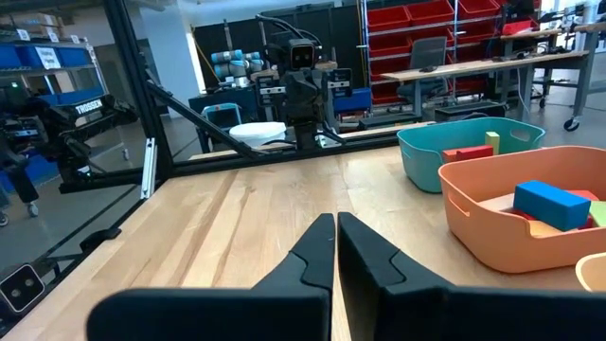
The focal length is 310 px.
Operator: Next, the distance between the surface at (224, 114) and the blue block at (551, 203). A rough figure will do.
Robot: Around 263 centimetres, point to point.
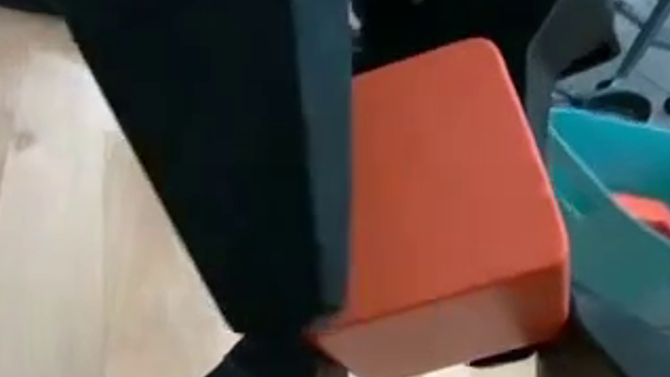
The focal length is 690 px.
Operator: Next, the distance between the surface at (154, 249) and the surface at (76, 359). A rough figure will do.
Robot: Around 7 centimetres, point to point.
